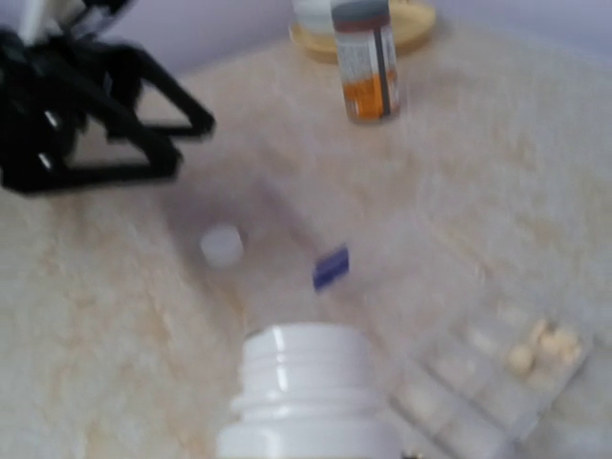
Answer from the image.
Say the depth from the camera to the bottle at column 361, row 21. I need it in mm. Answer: 391 mm
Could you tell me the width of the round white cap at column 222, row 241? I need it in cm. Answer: 2.8 cm
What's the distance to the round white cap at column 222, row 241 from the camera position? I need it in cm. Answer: 33.8 cm
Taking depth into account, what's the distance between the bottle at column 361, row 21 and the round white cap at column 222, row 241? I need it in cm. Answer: 21.9 cm
